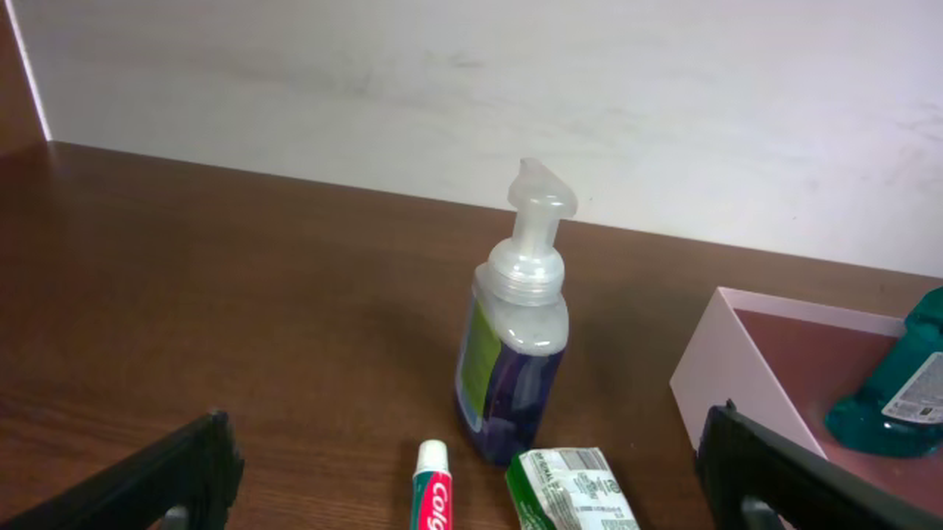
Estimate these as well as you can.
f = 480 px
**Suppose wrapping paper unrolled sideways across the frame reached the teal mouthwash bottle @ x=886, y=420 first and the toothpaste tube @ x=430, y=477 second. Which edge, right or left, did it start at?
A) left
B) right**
B)

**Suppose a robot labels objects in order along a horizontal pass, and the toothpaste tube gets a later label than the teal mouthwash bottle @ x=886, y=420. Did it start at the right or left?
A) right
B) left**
A)

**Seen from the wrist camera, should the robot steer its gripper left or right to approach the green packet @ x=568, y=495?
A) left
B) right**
B)

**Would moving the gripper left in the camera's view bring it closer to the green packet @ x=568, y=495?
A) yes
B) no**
B)

